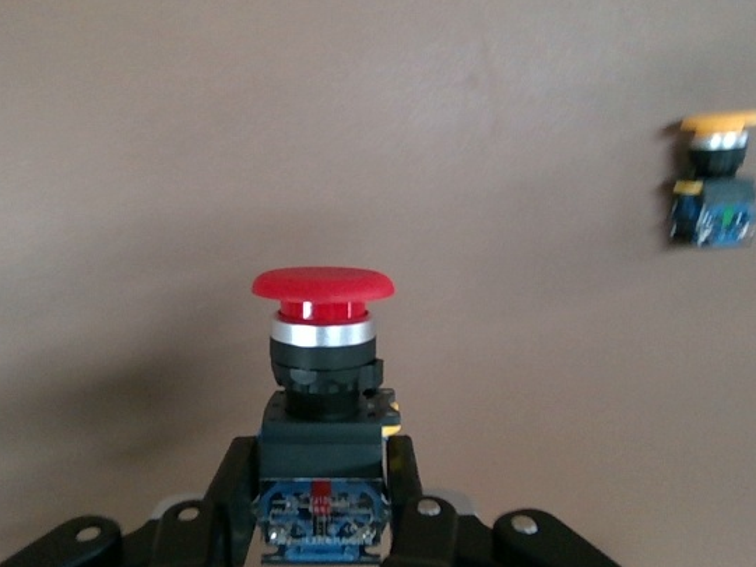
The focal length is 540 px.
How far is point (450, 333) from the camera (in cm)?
34.7
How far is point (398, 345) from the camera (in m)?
0.346
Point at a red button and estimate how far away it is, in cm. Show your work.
Pixel: (317, 296)
Edges: (260, 296), (389, 296)
Apparent size = 389 − 260 = 129 px
Physical size ≈ 3.4 cm
Distance from the camera = focal length × physical size ÷ apparent size = 540 × 3.4 ÷ 129 = 14.2 cm
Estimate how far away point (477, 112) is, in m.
0.323
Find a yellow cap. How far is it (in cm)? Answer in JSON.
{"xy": [718, 122], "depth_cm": 30.8}
